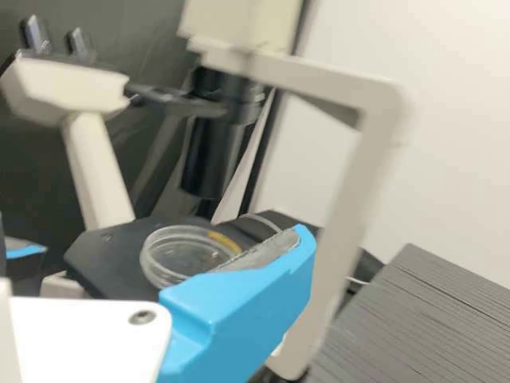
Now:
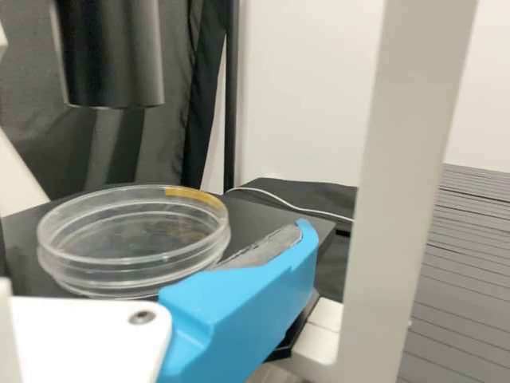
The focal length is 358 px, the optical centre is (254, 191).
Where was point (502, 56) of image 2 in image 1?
[496, 178]
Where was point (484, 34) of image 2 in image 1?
[485, 157]
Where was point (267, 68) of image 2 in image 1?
[301, 129]
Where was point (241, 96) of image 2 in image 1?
[273, 145]
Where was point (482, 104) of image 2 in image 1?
[470, 213]
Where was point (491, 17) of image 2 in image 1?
[494, 144]
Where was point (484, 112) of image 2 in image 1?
[470, 220]
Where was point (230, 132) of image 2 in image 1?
[256, 172]
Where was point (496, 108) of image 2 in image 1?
[481, 219]
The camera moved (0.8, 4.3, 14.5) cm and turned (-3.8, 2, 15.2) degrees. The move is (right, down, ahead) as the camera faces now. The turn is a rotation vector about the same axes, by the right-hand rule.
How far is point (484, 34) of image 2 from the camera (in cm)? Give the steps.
Match in image 1: (485, 157)
Lens distortion: small
Corrected for the turn = (485, 157) rotated by (3.8, -2, -15.2) degrees = (451, 77)
Disparity in y = 77 − 34 = 43 px
Pixels from centre = 77 − 191 = -114 px
Depth = (focal length × move down − pixels from centre × move ahead) / disparity = (358 × 4.3 − (-114) × 14.5) / 43 = (1539.4 − (-1653)) / 43 = 3192.4 / 43 = 74.2 cm
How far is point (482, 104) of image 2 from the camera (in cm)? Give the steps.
Match in image 1: (470, 213)
Lens distortion: small
Corrected for the turn = (470, 213) rotated by (3.8, -2, -15.2) degrees = (449, 135)
Disparity in x = 449 − 482 = -33 px
Pixels from centre = 449 − 254 = 195 px
Depth = (focal length × move right − pixels from centre × move ahead) / disparity = (358 × 0.8 − 195 × 14.5) / (-33) = (286.4 − 2827.5) / (-33) = -2541.1 / (-33) = 77.0 cm
